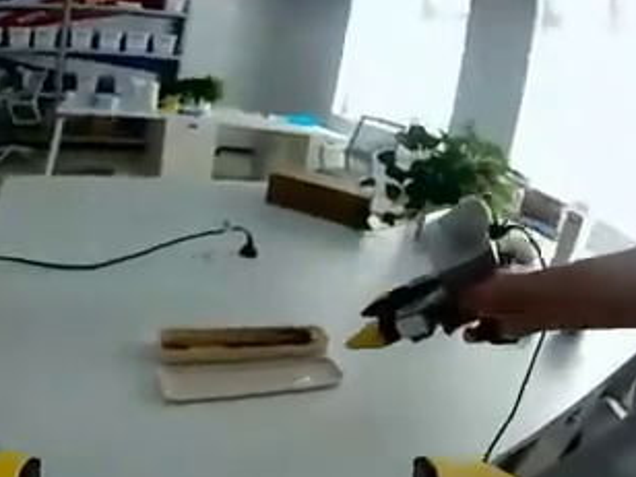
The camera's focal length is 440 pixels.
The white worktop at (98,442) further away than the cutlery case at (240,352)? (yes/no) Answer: No.
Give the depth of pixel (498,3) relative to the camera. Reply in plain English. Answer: The depth is 2.95 m.
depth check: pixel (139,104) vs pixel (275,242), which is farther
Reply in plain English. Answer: I'd go with pixel (139,104).
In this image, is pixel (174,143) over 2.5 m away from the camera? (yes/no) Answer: Yes.
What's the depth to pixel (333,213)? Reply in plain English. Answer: Its depth is about 1.28 m.
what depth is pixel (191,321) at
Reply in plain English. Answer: Depth: 0.62 m.
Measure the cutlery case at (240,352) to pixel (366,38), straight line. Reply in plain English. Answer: The distance is about 4.64 m.
